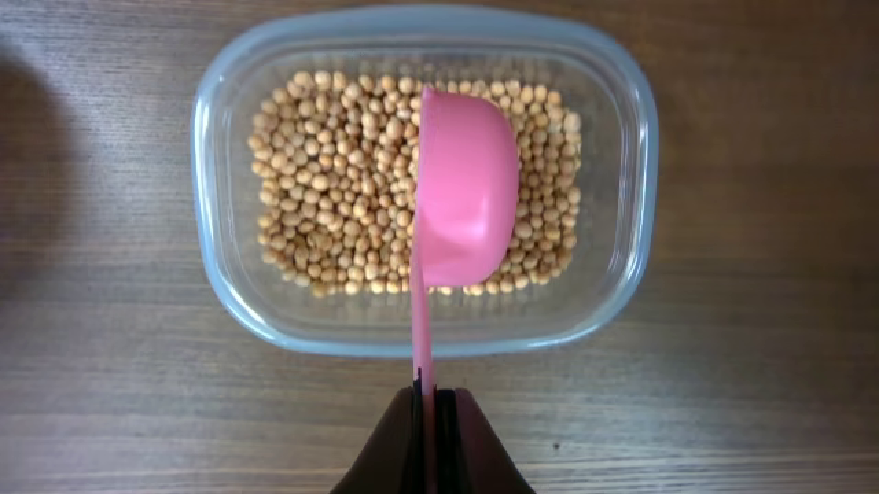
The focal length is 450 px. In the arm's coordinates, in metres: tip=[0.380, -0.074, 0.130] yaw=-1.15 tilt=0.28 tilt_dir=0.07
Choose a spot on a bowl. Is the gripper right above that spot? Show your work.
Bowl: at (434, 41)
Going straight down, the gripper lands at: (412, 284)
Offset right in the image ≈ 0.006 m
Offset up in the image ≈ 0.094 m
Image right, in the arm's axes = (cos(yaw), sin(yaw)) = (cos(-1.15), sin(-1.15)) = (0.408, -0.913)
Image up, in the arm's axes = (-sin(yaw), cos(yaw)) = (0.913, 0.408)
Move = offset right × image right + offset up × image up = 0.006 × (0.408, -0.913) + 0.094 × (0.913, 0.408) = (0.088, 0.033) m
Goal = tip + move = (0.380, -0.074) + (0.088, 0.033) = (0.468, -0.041) m
Distance to move = √(0.088² + 0.033²) = 0.094 m
Lined up (within 0.02 m)? 0.094 ≥ 0.02, so no
